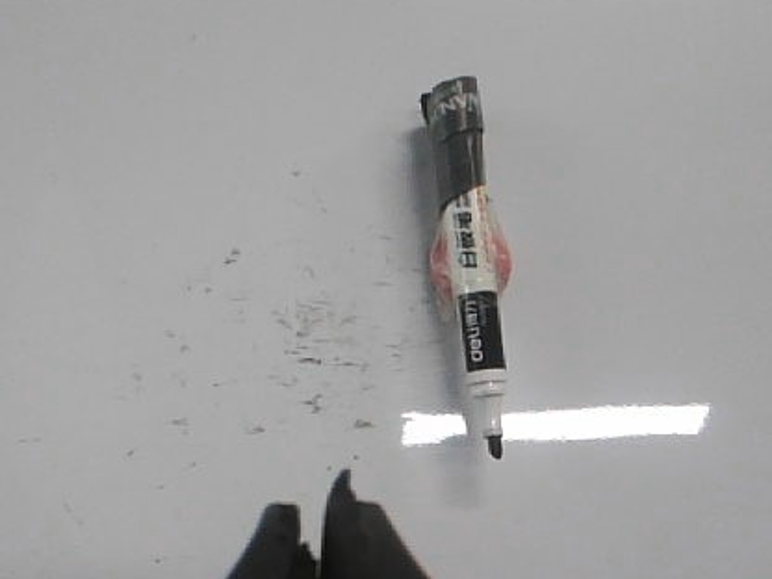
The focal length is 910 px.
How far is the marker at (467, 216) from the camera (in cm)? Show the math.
Actual span ≈ 12.9 cm
Endpoints: (460, 79), (479, 432)
Span in pixels = √((479 − 460)² + (432 − 79)²) = 354 px
Depth = focal length × actual span ÷ span in pixels = 910 × 12.9 ÷ 354 = 33.2 cm
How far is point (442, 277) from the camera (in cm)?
33.5
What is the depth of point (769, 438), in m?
0.336
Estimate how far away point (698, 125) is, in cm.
35.5
